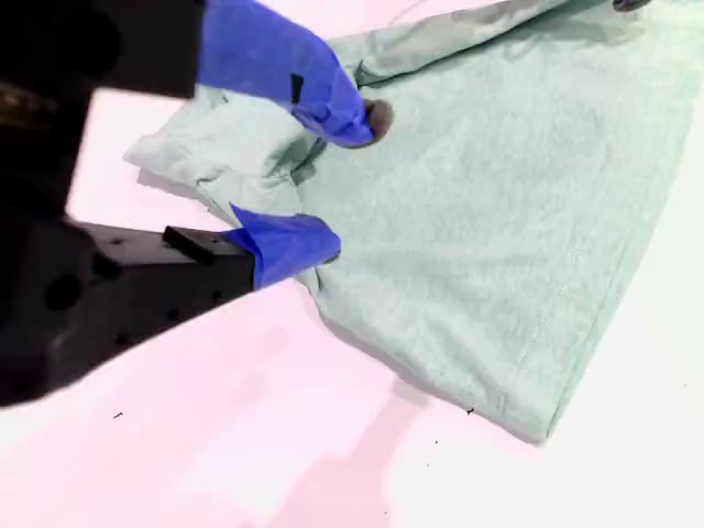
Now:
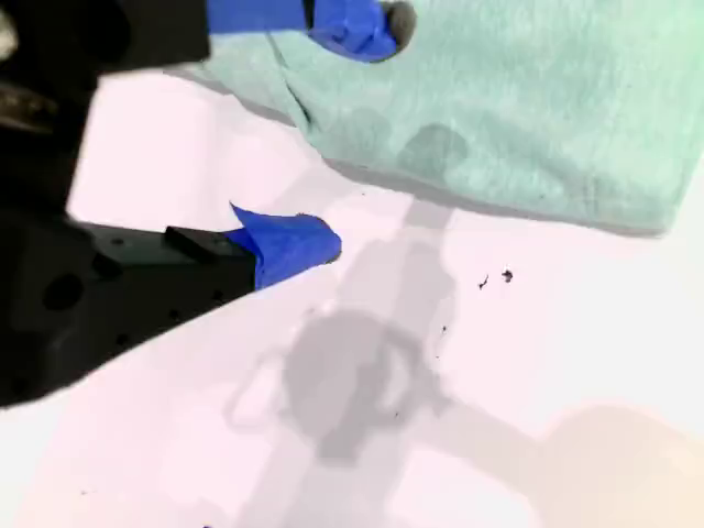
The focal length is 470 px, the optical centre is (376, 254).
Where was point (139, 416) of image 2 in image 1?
[117, 477]
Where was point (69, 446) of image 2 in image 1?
[20, 506]
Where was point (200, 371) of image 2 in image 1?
[199, 434]
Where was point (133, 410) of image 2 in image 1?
[112, 471]
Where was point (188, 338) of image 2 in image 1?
[193, 401]
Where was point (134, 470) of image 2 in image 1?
out of view
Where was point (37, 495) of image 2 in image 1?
out of view
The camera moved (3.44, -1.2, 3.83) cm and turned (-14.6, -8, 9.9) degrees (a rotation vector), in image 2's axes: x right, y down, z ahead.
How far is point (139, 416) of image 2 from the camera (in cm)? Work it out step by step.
In image 1: (117, 477)
Lens distortion: too large to triangulate
Estimated depth ~ 19.9 cm
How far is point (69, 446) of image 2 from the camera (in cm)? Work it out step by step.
In image 1: (20, 506)
Lens distortion: too large to triangulate
Estimated depth ~ 22.5 cm
